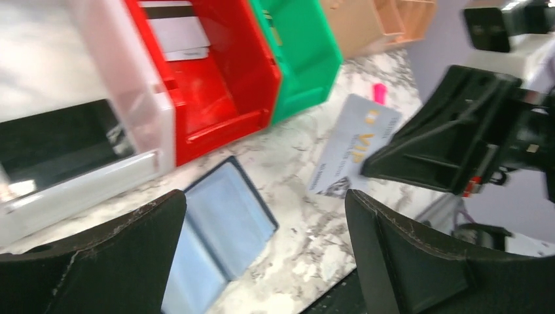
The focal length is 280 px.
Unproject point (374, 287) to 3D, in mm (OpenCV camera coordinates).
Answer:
(36, 49, 108)

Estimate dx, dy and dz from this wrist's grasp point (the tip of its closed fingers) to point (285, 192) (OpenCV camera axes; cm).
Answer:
(1.4, 2.2, 21.3)

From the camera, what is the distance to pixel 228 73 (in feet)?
1.04

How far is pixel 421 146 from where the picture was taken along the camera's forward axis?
0.23 metres

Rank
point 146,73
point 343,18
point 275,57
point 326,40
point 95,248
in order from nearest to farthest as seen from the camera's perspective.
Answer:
point 95,248 → point 146,73 → point 275,57 → point 326,40 → point 343,18

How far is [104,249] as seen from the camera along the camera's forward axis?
7.8 centimetres

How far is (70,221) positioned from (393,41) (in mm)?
568

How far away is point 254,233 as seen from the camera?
304 mm

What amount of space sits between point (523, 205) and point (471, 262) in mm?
772

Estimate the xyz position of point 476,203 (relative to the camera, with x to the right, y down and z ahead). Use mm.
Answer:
(490, 107, 700)

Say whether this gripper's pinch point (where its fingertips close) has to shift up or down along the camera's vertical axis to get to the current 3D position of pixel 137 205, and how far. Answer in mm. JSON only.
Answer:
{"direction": "down", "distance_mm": 21}

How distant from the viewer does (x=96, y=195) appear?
0.665 feet

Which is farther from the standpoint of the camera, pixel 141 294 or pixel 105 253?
pixel 141 294

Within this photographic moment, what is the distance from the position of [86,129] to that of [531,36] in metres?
0.36

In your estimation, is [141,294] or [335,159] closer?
[141,294]

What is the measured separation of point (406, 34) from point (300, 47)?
1.290 ft

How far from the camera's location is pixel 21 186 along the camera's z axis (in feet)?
0.66

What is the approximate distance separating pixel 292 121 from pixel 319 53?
0.314 feet

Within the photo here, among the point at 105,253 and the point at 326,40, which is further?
the point at 326,40

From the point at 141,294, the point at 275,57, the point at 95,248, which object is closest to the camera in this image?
the point at 95,248

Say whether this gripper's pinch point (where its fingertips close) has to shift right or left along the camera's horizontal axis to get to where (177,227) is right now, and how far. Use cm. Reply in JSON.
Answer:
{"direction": "left", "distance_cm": 4.2}

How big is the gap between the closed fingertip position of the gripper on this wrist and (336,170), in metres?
0.10

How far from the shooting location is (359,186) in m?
0.24

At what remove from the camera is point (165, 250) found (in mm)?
120

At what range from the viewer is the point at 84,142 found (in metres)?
0.23

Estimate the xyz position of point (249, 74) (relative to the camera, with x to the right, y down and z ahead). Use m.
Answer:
(-0.032, -0.091, 0.298)

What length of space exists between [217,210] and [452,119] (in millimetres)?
222
